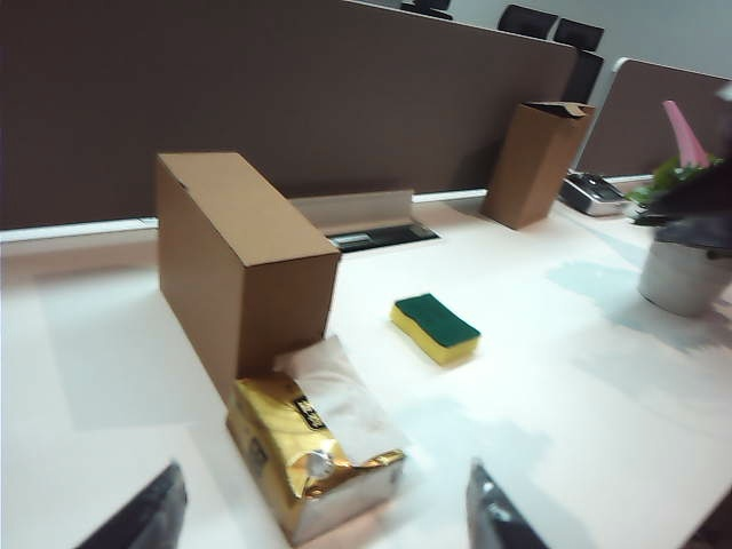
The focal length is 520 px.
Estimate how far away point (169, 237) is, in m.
0.564
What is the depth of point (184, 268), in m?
0.539
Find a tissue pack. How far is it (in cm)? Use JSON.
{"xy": [309, 458], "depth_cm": 40.1}
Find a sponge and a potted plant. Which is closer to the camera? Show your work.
Sponge: at (436, 326), depth ≈ 65.9 cm
Potted plant: at (686, 276), depth ≈ 86.6 cm
Comparison: 65.9 < 86.6
Closer: sponge
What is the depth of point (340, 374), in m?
0.491
